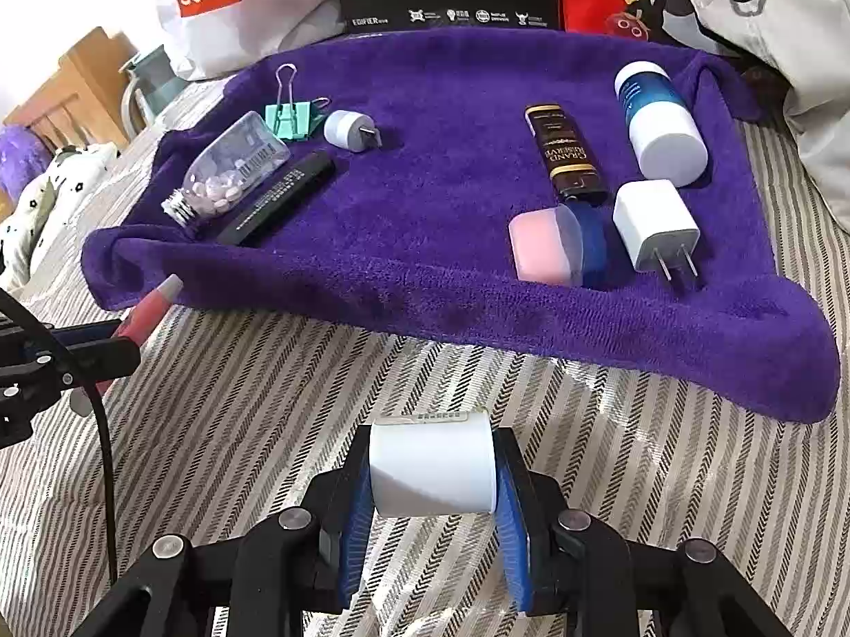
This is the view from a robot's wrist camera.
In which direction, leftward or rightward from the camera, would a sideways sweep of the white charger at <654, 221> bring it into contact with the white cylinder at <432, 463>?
leftward
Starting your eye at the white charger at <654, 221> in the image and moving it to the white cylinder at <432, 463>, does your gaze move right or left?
left
